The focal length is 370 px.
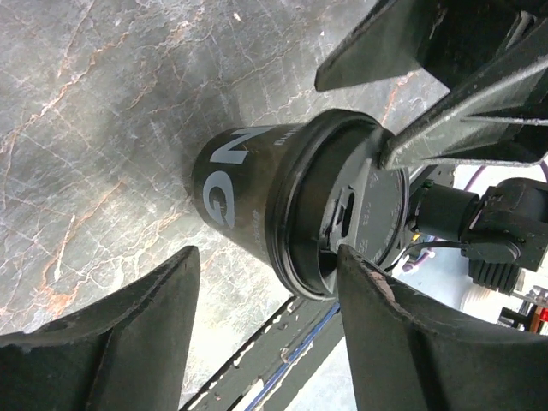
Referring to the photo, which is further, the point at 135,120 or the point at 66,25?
the point at 135,120

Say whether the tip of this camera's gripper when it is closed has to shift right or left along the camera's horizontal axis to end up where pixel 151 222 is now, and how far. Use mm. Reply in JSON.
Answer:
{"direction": "left", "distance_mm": 67}

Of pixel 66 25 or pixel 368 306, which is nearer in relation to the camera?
pixel 368 306

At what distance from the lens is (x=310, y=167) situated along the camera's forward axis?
0.15m

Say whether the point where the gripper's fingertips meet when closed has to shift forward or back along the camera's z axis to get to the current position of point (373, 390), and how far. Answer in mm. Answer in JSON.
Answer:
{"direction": "back", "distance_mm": 53}

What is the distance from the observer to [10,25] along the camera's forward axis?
0.465 feet

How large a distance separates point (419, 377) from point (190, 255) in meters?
0.09

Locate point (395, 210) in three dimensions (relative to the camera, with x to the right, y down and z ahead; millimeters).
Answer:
(63, 2, 192)

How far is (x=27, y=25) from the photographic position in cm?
14.5

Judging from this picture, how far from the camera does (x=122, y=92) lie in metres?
0.18

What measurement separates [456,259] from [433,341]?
2.226ft

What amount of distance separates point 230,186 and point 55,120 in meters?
0.08

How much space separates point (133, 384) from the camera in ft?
0.26

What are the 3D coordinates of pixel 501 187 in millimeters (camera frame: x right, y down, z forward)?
(242, -19, 392)

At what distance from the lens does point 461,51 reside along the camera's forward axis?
0.669 feet

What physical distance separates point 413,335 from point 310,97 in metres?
0.23

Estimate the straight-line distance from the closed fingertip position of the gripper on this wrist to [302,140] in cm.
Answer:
4.8

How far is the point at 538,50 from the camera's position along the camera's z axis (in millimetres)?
139

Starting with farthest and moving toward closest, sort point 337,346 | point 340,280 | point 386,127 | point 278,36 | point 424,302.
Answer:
point 337,346, point 386,127, point 278,36, point 340,280, point 424,302

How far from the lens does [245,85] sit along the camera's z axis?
0.23m

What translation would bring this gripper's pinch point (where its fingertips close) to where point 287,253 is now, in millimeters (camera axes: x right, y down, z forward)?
(8, 1, 3)

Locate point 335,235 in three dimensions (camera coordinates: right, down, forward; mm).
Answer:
(25, 13, 152)

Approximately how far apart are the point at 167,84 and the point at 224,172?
0.06 m

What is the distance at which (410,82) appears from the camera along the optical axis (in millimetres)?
382

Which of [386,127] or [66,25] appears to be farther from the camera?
[386,127]

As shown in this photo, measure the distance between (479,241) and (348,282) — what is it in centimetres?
31.6

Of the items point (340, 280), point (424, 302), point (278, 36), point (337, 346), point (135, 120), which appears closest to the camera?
point (424, 302)
